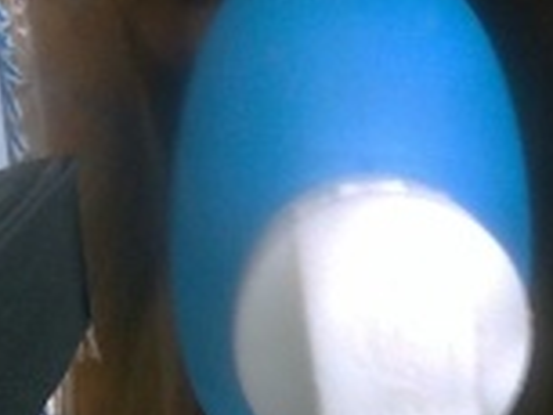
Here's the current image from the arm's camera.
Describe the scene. A blurry close-up shows a rounded blue object with a bright white, roundish part at its lower end. Behind it is a dark brown surface, and a dark grey angular shape juts in from the left. A pale, patterned strip shows at the far left edge.
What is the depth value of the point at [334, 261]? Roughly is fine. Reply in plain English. The point at [334, 261] sits about 82 millimetres away.
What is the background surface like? It is a dark brown surface that looks like wood.
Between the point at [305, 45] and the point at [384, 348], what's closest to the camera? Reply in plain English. Closer: the point at [384, 348]
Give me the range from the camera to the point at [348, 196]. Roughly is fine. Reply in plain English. Approximately 87 millimetres.
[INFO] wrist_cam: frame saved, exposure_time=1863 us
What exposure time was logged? 1863 us
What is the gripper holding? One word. Nothing
